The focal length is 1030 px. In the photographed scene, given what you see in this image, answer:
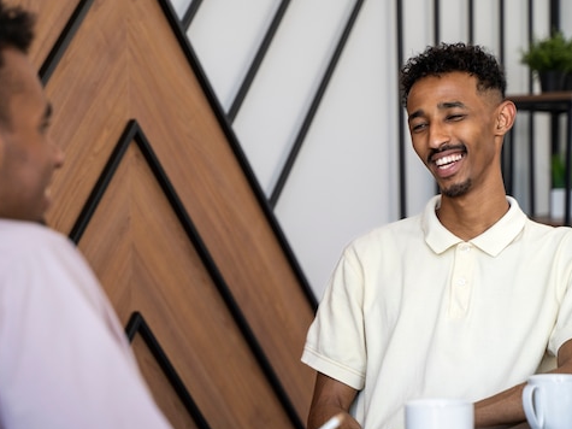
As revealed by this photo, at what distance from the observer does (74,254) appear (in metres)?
0.72

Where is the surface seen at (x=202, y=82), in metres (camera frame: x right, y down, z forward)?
(-0.19, -0.31, 2.41)

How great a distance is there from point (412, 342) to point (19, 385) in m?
1.03

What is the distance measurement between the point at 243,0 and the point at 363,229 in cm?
79

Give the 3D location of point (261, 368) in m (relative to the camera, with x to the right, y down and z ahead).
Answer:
(-0.06, 0.38, 2.55)

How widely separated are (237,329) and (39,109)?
175 cm

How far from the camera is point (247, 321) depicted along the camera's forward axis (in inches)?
99.2

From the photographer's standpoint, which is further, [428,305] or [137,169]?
[137,169]

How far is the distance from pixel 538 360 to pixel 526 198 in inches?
89.3

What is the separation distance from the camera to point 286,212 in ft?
9.14

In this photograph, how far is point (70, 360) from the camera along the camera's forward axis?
26.5 inches

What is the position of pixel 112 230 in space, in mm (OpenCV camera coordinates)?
(-379, 36, 2242)

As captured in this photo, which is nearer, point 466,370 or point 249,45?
point 466,370

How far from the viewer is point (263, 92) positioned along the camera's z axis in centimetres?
272

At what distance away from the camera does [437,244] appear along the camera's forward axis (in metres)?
1.69

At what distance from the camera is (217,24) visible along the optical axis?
2600 millimetres

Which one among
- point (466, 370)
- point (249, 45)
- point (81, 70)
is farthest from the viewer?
point (249, 45)

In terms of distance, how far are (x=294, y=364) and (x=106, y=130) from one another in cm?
81

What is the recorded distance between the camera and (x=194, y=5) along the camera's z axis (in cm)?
248

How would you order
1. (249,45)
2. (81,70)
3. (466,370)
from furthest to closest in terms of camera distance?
1. (249,45)
2. (81,70)
3. (466,370)

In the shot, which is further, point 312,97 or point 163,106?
point 312,97

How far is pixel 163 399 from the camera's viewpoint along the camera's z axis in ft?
7.69

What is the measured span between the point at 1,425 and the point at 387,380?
0.99 meters
